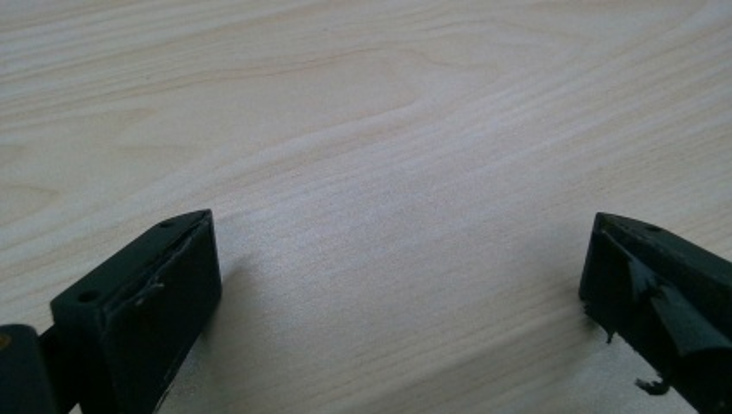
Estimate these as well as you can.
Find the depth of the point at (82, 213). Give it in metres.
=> 0.112 m
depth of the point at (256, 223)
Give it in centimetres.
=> 10.9 cm
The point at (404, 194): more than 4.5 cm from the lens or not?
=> Yes
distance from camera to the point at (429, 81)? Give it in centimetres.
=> 13.2 cm
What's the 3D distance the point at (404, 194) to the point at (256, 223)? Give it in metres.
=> 0.045 m
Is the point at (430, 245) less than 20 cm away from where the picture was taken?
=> Yes
